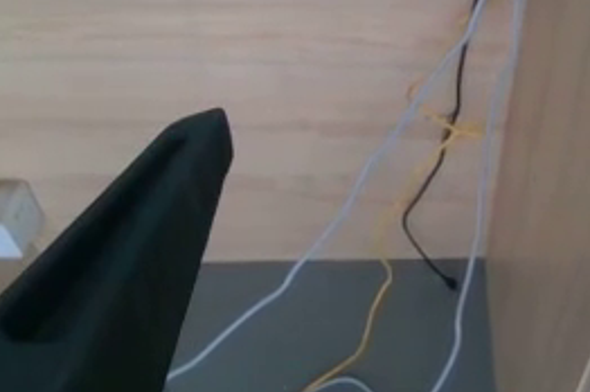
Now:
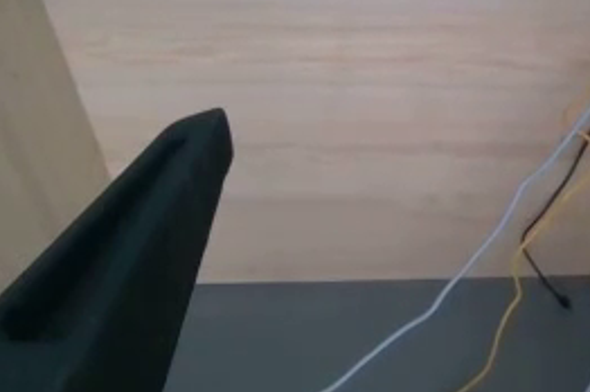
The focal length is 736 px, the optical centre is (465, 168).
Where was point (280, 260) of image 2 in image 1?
hidden
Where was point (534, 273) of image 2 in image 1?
[418, 256]
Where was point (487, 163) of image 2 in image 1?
[354, 142]
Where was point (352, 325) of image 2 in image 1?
[236, 303]
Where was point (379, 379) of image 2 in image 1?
[256, 356]
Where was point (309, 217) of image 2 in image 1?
hidden
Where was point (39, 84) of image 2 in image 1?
out of view
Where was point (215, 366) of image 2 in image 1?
hidden
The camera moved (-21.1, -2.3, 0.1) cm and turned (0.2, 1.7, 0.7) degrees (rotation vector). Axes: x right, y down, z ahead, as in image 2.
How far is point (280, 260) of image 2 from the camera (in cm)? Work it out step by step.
Same point in image 1: hidden, so can't triangulate
Depth ≈ 112.2 cm
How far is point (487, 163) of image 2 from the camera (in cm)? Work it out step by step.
Same point in image 1: (354, 142)
Lens distortion: small
Corrected for the turn = (354, 142) rotated by (-0.2, -1.7, -0.7) degrees = (331, 146)
Parallax in x = 331 - 487 = -156 px
Pixels from centre = 331 - 465 = -134 px
Depth = (focal length * move right - pixels from centre * move ahead) / parallax = (736 * (-21.1) - (-134) * 0.1) / (-156) = (-15529.6 - (-13.4)) / (-156) = -15516.2 / (-156) = 99.5 cm
